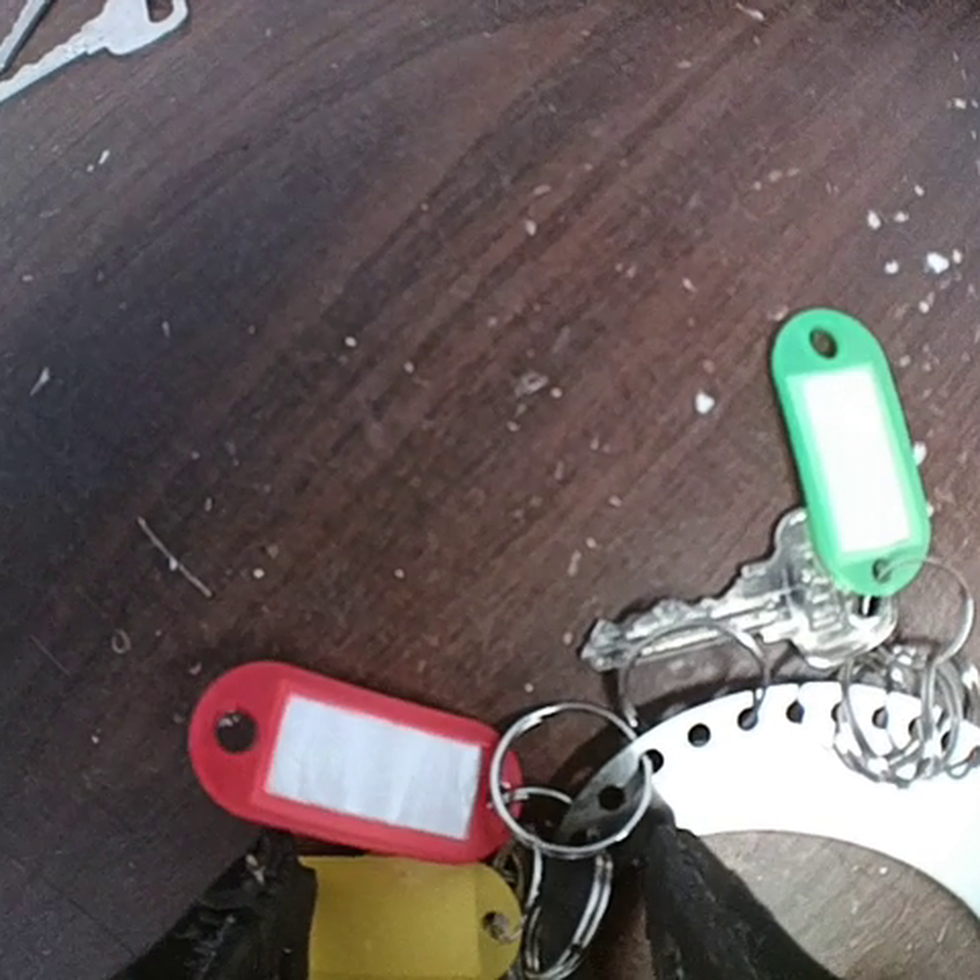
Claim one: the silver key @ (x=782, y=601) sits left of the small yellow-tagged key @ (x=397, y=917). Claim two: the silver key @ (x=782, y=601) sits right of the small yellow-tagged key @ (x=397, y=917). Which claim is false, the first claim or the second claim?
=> the first claim
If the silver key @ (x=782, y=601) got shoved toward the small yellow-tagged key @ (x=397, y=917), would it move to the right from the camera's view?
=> no
